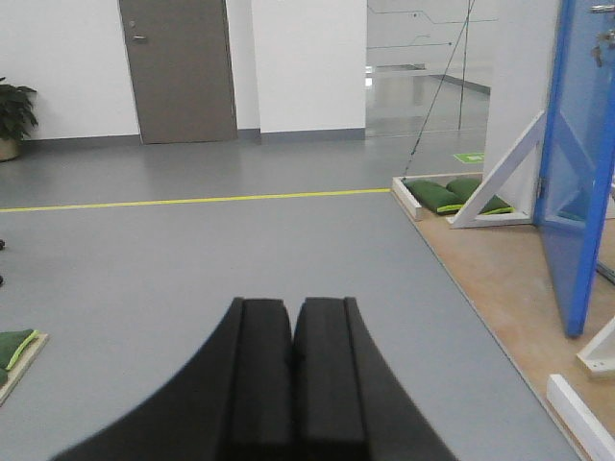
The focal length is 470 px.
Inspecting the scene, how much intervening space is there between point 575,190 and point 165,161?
3.094 metres

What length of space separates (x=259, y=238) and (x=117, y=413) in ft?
3.964

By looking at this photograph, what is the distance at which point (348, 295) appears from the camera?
1.811 metres

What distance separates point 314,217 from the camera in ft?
8.714

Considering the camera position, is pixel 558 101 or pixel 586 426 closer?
pixel 586 426

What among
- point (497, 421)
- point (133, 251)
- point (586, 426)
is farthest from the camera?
point (133, 251)

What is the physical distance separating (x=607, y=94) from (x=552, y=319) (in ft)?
2.542

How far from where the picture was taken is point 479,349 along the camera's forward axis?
1.537m

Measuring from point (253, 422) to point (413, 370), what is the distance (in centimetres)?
148.8

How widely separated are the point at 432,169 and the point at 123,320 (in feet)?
7.923

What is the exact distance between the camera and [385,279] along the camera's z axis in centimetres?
197.6

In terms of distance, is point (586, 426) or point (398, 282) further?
point (398, 282)

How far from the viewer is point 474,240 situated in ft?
7.376

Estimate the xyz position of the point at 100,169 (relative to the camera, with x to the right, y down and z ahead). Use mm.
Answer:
(-1555, -321, 3788)

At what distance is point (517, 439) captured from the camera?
1203 millimetres

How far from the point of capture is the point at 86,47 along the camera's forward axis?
4.227m

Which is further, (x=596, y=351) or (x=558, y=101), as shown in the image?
(x=558, y=101)

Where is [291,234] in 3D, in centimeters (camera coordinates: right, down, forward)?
(-2.2, 13.0, 244.3)

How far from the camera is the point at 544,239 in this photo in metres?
2.132

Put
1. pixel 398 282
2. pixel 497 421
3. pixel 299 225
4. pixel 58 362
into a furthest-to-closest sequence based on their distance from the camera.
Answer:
1. pixel 299 225
2. pixel 398 282
3. pixel 58 362
4. pixel 497 421

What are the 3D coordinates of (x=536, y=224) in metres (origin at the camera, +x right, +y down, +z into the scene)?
(1.189, 0.072, 2.355)

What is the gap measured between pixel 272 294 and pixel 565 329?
102.0 centimetres

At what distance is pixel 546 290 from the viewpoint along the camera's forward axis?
1.815 m
